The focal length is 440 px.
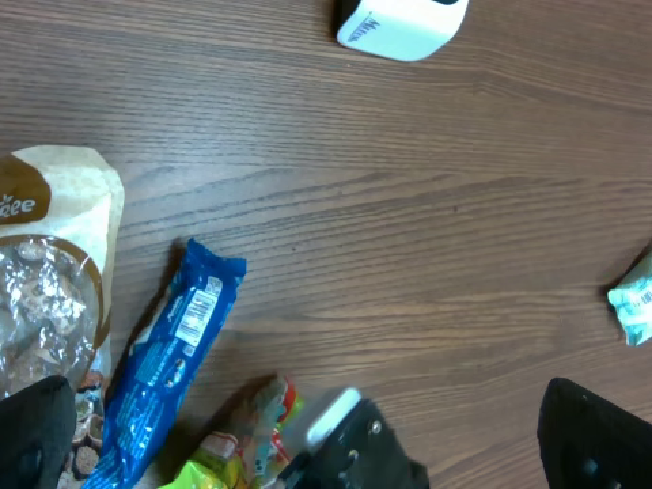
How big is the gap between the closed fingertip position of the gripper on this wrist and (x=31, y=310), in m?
0.218

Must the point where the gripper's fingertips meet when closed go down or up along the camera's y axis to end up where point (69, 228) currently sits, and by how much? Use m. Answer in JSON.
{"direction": "up", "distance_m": 0.043}

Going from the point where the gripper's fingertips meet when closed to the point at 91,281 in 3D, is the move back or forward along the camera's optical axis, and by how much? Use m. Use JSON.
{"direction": "forward", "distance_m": 0.163}

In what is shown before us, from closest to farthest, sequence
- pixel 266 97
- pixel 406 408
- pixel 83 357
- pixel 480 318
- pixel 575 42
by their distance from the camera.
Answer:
pixel 83 357 → pixel 266 97 → pixel 406 408 → pixel 480 318 → pixel 575 42

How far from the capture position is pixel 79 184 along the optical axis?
0.818ft

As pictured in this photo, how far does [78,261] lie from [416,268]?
285mm

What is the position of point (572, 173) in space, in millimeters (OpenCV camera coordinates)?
(275, -80, 507)

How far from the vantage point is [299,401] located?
0.323m

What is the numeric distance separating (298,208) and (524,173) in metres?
0.261

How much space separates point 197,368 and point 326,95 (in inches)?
9.37

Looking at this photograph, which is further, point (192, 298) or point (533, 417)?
point (192, 298)

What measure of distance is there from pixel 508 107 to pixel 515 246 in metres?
0.143

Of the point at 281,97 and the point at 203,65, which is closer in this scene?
the point at 203,65

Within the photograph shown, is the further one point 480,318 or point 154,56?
point 480,318

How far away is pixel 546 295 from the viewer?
50.0cm

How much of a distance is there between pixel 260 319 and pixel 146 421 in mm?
111

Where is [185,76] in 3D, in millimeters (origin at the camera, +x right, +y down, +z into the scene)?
(-103, -123, 317)

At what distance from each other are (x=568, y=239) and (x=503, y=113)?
16.7 centimetres

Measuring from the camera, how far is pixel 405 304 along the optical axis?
416 mm

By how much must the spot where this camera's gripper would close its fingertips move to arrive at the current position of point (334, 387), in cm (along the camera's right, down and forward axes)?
(1.4, 9.2, 29.2)

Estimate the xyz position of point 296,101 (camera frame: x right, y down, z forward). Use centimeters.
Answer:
(-2.4, -11.6, 35.6)

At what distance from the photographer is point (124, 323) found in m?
0.307

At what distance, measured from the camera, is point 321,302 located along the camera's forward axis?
0.376m

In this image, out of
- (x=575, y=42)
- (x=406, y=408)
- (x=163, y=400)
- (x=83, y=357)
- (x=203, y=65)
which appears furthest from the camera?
(x=575, y=42)

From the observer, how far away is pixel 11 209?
239 mm

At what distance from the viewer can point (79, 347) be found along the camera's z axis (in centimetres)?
25.7

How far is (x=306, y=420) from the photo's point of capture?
21.7cm
